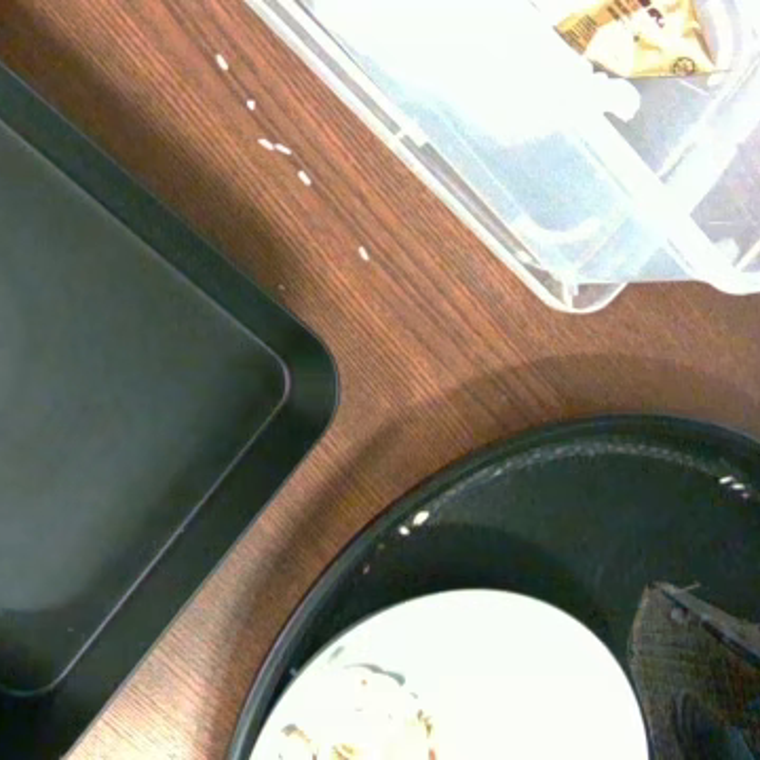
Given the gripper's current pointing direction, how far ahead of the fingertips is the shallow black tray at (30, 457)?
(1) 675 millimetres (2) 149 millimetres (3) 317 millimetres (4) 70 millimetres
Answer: 2
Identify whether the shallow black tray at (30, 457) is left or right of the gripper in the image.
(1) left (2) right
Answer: 1
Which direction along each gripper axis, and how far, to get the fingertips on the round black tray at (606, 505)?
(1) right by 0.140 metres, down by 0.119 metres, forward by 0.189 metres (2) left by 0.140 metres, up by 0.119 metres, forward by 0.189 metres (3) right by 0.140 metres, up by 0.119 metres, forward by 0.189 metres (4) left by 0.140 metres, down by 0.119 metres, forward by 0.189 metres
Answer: 1
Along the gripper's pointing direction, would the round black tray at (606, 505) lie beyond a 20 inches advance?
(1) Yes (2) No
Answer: 2
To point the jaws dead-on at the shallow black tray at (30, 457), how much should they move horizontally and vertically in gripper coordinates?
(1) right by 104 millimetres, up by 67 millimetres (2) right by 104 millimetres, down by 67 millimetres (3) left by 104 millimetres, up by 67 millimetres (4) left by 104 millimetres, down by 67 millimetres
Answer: 4
